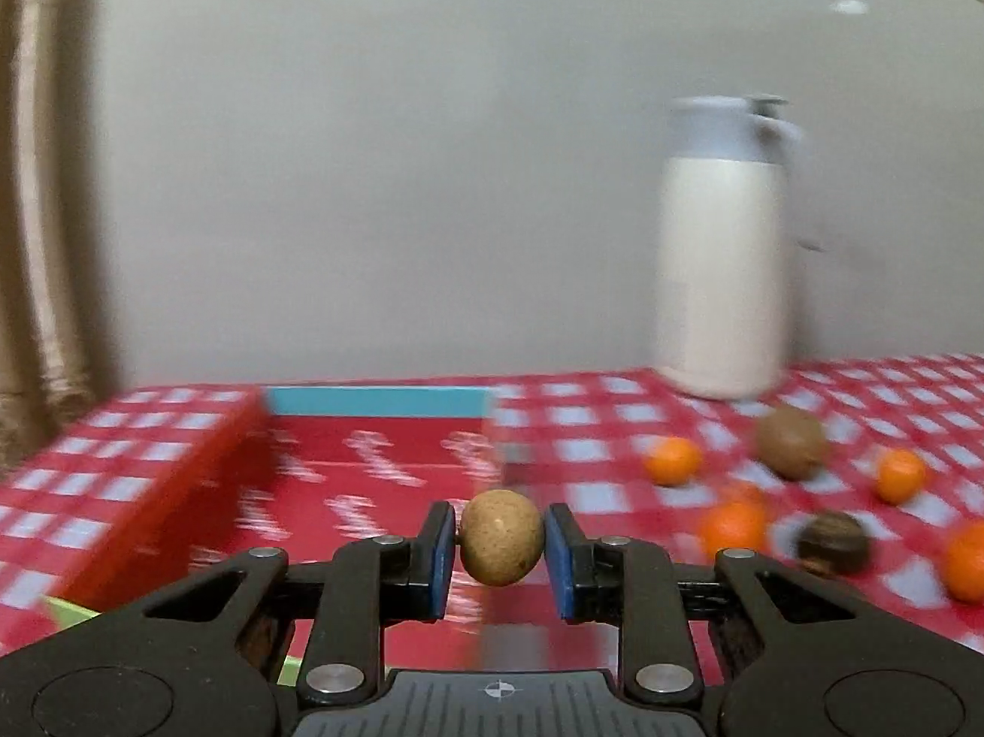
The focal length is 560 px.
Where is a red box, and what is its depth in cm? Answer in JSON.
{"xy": [358, 463], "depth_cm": 37.1}
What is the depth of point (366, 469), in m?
0.363
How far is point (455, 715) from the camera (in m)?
0.054
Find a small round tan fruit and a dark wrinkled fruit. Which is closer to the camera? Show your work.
Small round tan fruit: pixel (499, 539), depth ~ 12.6 cm
Dark wrinkled fruit: pixel (834, 542), depth ~ 23.1 cm
Comparison: 12.6 < 23.1
Closer to the camera: small round tan fruit
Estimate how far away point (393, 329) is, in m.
0.574
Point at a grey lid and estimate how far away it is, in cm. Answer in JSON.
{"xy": [720, 132], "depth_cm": 39.5}
